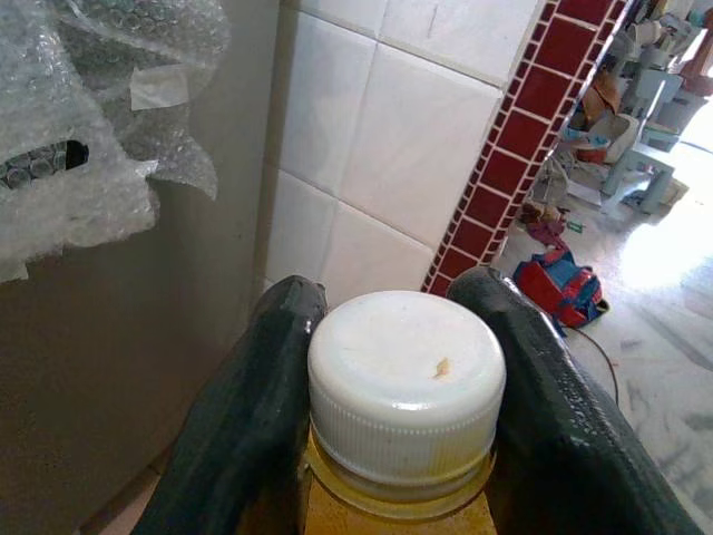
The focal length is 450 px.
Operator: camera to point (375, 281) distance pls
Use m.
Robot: Point (375, 281) sits about 0.710 meters away.
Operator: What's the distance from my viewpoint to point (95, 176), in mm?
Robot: Estimated at 273 millimeters.
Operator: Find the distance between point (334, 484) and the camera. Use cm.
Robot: It's roughly 6.8 centimeters from the lens.
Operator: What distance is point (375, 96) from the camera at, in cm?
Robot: 57.3 centimeters, roughly.
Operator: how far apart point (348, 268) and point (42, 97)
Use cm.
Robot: Around 52.4 centimeters, point to point.
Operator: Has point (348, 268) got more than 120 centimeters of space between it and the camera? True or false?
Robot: False.
